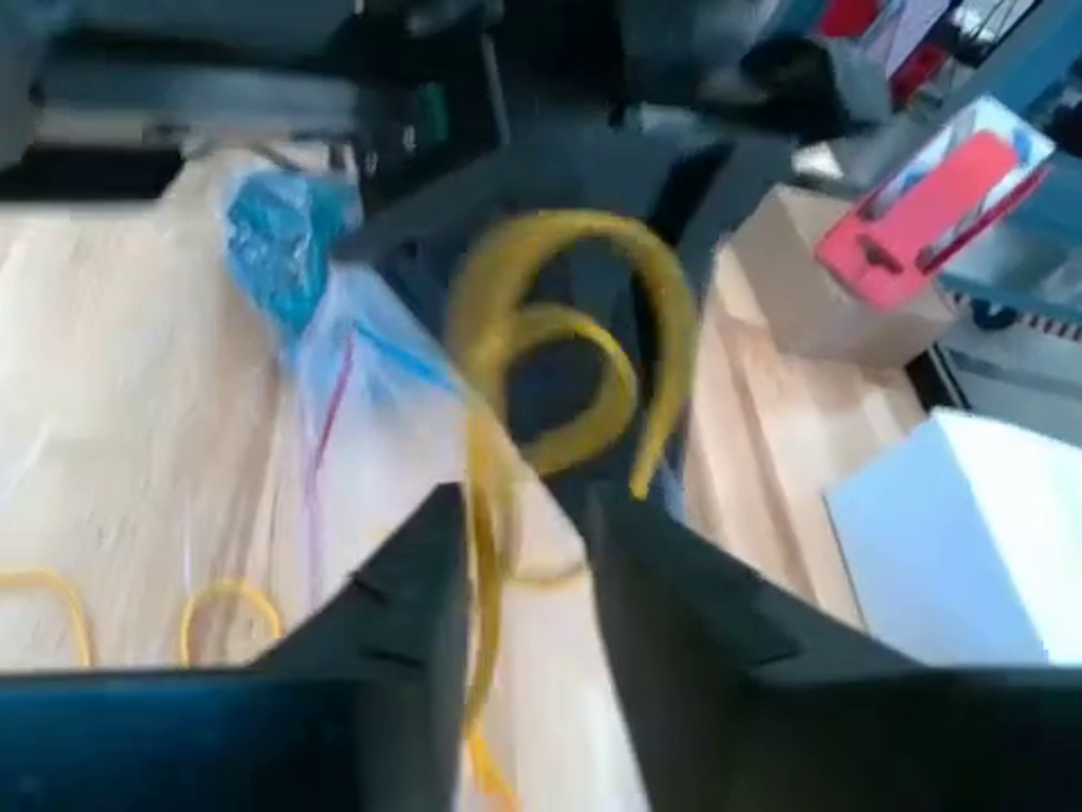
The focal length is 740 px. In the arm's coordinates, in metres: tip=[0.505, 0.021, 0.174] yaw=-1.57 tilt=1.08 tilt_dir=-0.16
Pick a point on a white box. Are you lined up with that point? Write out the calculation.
White box: at (1010, 576)
Spot straight below the gripper: (334, 794)
Gap right in the picture ≈ 0.251 m
Gap up in the picture ≈ 0.081 m
Picture right, in the arm's axes = (cos(yaw), sin(yaw)) = (cos(-1.57), sin(-1.57)) = (0.001, -1.000)
Picture up, in the arm's axes = (-sin(yaw), cos(yaw)) = (1.000, 0.001)
Move = gap right × picture right + gap up × picture up = 0.251 × (0.001, -1.000) + 0.081 × (1.000, 0.001) = (0.081, -0.251) m
Goal = tip + move = (0.505, 0.021) + (0.081, -0.251) = (0.586, -0.230) m
Distance to move = √(0.081² + (-0.251)²) = 0.264 m
Lined up (within 0.02 m)? 0.264 ≥ 0.02, so no
